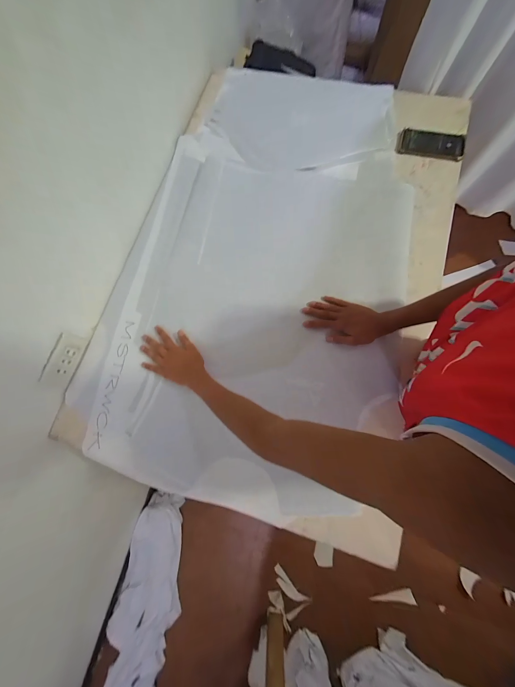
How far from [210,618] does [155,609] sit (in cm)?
28.6

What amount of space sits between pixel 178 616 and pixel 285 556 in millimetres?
593

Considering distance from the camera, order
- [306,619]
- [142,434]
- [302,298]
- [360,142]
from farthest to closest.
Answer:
[306,619], [360,142], [302,298], [142,434]

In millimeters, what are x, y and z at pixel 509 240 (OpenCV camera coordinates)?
(1576, -643, 1471)

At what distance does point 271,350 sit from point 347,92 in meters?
0.82

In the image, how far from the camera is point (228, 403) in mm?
433

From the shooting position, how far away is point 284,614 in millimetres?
1124

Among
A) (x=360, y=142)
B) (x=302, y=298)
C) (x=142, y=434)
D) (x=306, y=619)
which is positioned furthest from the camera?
(x=306, y=619)

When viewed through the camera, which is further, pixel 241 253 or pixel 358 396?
pixel 241 253

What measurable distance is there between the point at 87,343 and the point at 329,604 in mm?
1589

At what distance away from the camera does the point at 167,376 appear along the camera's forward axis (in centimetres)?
53.1

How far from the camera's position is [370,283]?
569 millimetres

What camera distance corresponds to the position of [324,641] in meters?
1.09

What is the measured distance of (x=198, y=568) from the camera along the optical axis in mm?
1171

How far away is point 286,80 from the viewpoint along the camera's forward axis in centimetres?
73.9

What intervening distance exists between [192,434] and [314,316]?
381mm

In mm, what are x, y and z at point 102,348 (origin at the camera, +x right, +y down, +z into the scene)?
(-384, 13, 581)

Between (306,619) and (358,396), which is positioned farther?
(306,619)

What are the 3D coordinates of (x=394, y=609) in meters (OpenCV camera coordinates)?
(0.669, 1.298, 1.147)

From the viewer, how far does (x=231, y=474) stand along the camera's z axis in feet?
1.61

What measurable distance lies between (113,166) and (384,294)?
0.67m

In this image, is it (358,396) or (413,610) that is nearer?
(358,396)

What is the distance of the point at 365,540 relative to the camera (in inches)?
17.61
